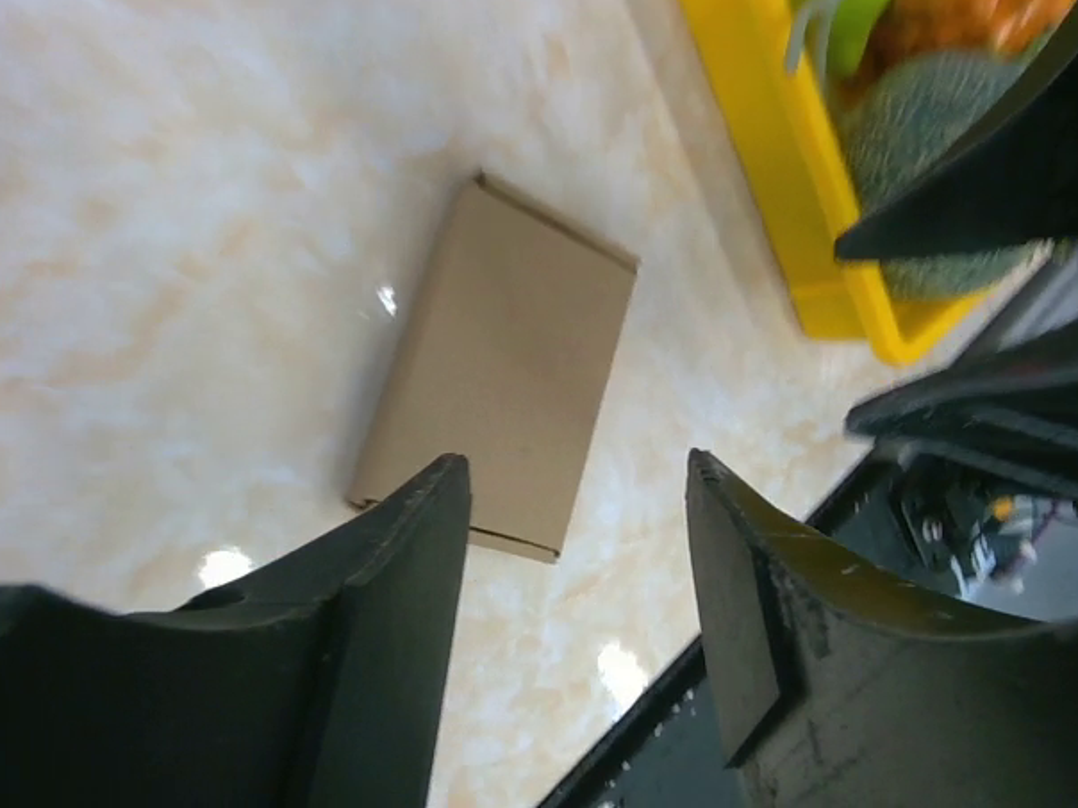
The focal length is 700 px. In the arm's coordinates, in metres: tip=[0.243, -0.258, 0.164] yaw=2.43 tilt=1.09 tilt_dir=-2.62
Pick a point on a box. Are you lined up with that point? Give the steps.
Box: pixel (500, 371)
Where the gripper would land if lowered vertically: (387, 468)
Offset right in the image ≈ 0.034 m
Offset up in the image ≈ 0.036 m
Image right, in the arm's axes = (cos(yaw), sin(yaw)) = (cos(2.43), sin(2.43)) = (-0.757, 0.653)
Image up, in the arm's axes = (-sin(yaw), cos(yaw)) = (-0.653, -0.757)
Move = offset right * image right + offset up * image up = 0.034 * (-0.757, 0.653) + 0.036 * (-0.653, -0.757) = (-0.049, -0.005) m
New position = tip + move = (0.243, -0.258) + (-0.049, -0.005) = (0.194, -0.263) m
Distance to move = sqrt((-0.049)^2 + (-0.005)^2) = 0.049 m
Lined up (within 0.02 m)? 0.049 >= 0.02, so no
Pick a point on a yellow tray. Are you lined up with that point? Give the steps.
Yellow tray: pixel (734, 0)
Where the gripper would land if lowered vertically: (387, 468)
Offset right in the image ≈ 0.139 m
Offset up in the image ≈ 0.214 m
Image right, in the arm's axes = (cos(yaw), sin(yaw)) = (cos(2.43), sin(2.43)) = (-0.757, 0.653)
Image up, in the arm's axes = (-sin(yaw), cos(yaw)) = (-0.653, -0.757)
Move = offset right * image right + offset up * image up = 0.139 * (-0.757, 0.653) + 0.214 * (-0.653, -0.757) = (-0.245, -0.071) m
New position = tip + move = (0.243, -0.258) + (-0.245, -0.071) = (-0.002, -0.329) m
Distance to move = sqrt((-0.245)^2 + (-0.071)^2) = 0.255 m
Lined up (within 0.02 m)? 0.255 >= 0.02, so no
